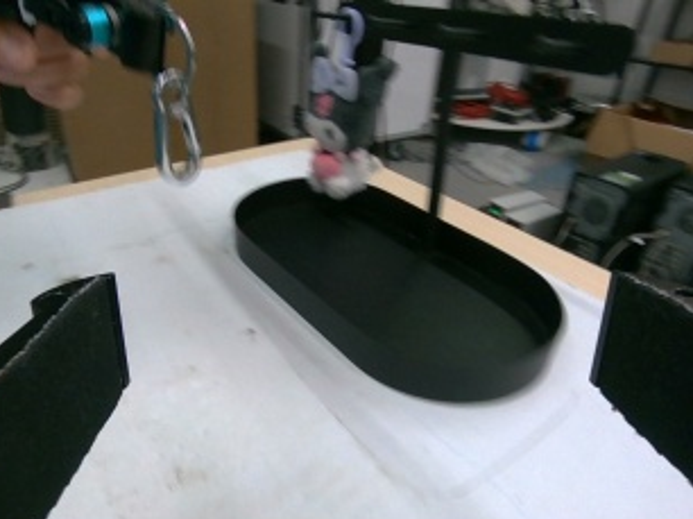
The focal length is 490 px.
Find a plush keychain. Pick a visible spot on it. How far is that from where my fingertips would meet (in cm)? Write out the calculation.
Where the fingertips would meet: pixel (345, 299), depth ≈ 11.2 cm
Plush keychain: pixel (347, 84), depth ≈ 39.8 cm
Forward = object depth - fingertip depth = 39.8 - 11.2 = 28.6 cm
Right of the fingertips ≈ 2.5 cm
Down from the fingertips ≈ -15.7 cm
Total distance = sqrt(forward^2 + right^2 + down^2) = sqrt(28.6^2 + 2.5^2 + (-15.7)^2) = 32.7 cm
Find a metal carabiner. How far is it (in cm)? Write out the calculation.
Location: (173, 82)
Edges: (152, 96), (188, 94)
Span in the image = sqrt((188 - 152)^2 + (96 - 94)^2) = 36 px
Real span ≈ 1.5 cm
Depth = focal length * real span / span in the image = 490 * 1.5 / 36 = 20.4 cm
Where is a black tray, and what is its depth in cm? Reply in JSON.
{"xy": [440, 313], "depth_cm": 36.1}
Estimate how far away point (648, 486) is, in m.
0.24
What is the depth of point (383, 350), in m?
0.29
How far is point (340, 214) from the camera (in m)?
0.50
